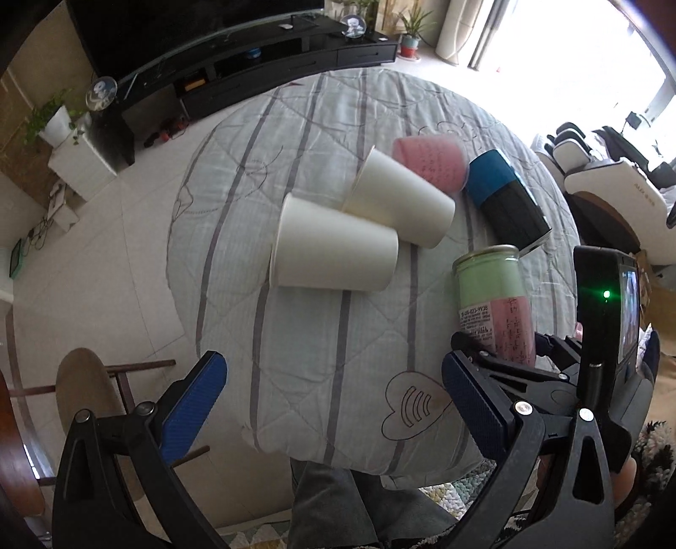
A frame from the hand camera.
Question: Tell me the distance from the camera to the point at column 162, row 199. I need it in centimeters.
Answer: 104.0 centimeters

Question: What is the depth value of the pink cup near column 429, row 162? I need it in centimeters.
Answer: 21.6 centimeters

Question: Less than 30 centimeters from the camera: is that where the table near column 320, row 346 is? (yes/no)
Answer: yes

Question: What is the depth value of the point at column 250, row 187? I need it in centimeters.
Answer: 24.8 centimeters

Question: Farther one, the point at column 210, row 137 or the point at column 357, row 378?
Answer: the point at column 210, row 137

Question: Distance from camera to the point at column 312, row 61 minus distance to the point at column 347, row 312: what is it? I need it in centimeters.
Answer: 99.2 centimeters

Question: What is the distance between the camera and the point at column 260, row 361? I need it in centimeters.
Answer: 19.8 centimeters

